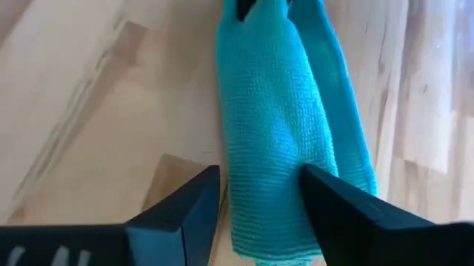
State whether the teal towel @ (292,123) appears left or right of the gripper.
Looks like right.
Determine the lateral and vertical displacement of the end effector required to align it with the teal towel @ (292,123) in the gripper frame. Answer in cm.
The gripper should go 1.4 centimetres to the right and 2.2 centimetres up.
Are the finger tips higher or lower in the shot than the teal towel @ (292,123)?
The finger tips are lower in the shot.
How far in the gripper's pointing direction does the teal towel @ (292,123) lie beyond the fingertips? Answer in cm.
Still 0.9 centimetres.
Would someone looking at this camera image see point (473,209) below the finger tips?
Yes.
